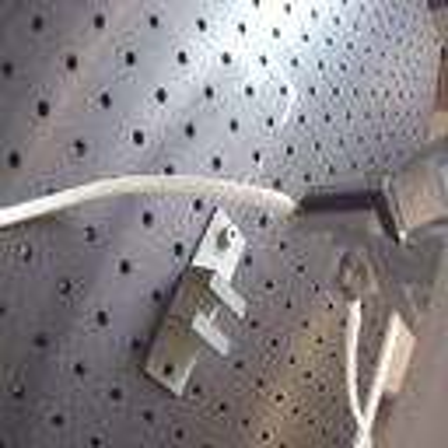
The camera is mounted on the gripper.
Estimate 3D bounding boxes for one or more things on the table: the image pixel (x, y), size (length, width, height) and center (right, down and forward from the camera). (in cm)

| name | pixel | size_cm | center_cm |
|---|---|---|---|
| silver metal bracket | [204, 288] | [8.8, 3.2, 2.9] | [-0.9, 3.6, 21.4] |

